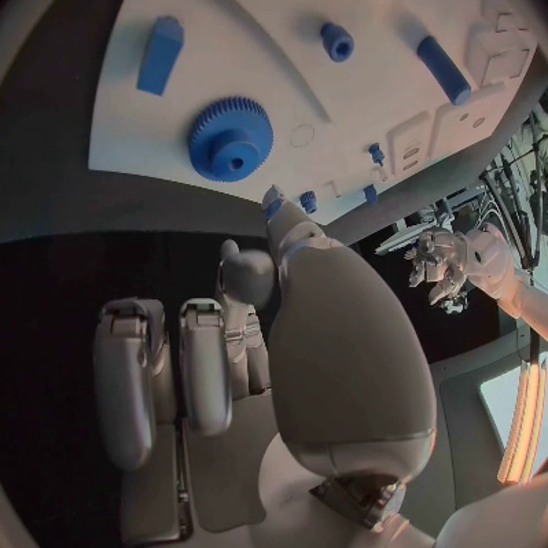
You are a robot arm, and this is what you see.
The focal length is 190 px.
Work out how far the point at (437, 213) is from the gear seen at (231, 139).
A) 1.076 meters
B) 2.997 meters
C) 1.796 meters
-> C
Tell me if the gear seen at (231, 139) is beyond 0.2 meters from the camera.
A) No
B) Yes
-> A
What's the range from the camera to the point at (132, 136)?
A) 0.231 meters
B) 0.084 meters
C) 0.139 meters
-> B
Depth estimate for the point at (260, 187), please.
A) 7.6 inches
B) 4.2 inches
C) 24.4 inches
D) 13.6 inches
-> A
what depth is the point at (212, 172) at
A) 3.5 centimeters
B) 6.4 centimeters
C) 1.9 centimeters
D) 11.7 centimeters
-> D
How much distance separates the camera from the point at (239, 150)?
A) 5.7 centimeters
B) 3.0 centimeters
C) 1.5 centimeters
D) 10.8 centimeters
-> D
